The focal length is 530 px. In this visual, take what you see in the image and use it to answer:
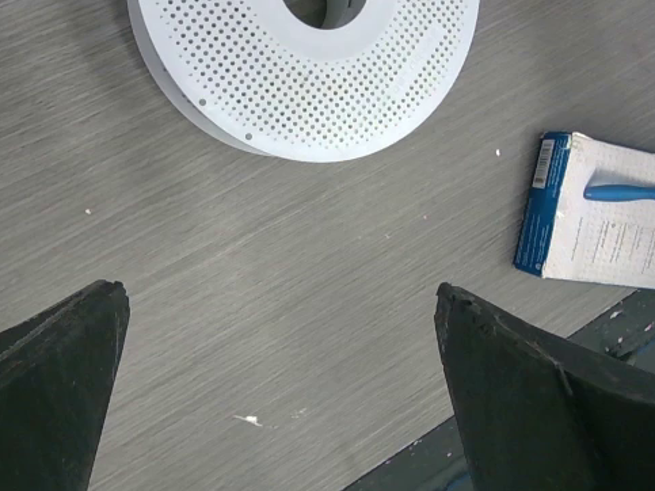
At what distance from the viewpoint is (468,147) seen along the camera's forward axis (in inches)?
16.28

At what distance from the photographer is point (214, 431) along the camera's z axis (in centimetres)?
37.9

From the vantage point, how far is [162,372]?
1.164ft

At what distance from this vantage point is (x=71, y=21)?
0.291m

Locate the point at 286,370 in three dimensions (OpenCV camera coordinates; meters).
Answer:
(-0.030, 0.092, 0.392)

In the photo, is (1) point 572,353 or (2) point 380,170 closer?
(1) point 572,353

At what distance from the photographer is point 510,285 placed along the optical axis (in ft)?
1.503

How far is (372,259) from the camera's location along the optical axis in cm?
40.1

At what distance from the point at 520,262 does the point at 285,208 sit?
0.205 metres

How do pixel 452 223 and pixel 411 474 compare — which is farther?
pixel 411 474

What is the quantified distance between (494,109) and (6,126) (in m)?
0.339

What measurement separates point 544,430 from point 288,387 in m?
0.319

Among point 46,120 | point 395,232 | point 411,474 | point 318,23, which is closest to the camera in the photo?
point 46,120

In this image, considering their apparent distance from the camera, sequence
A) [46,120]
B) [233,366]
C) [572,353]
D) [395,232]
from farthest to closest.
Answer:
[395,232] > [233,366] > [46,120] > [572,353]

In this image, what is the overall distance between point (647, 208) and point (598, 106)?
0.094m

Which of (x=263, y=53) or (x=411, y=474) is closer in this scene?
(x=263, y=53)

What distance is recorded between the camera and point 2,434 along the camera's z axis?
0.081m

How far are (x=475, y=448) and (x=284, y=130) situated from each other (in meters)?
0.203

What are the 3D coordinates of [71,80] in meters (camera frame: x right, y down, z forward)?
(-0.150, -0.096, 0.297)

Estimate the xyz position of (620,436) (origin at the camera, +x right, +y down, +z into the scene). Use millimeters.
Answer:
(37, 24, 71)

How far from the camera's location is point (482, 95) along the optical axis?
0.409 metres

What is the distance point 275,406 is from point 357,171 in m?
0.181

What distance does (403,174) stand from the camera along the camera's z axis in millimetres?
396
